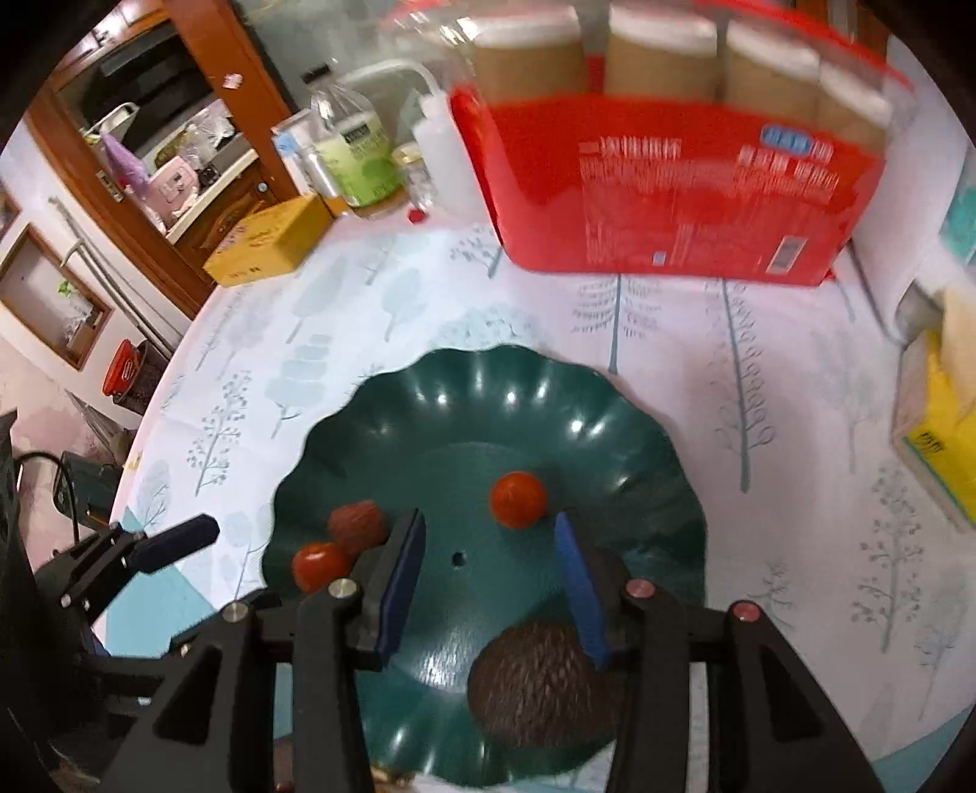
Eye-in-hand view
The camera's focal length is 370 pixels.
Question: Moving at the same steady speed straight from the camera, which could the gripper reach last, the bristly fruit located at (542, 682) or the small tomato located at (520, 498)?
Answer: the small tomato

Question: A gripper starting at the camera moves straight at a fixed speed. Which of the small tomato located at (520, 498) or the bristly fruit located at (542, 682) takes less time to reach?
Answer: the bristly fruit

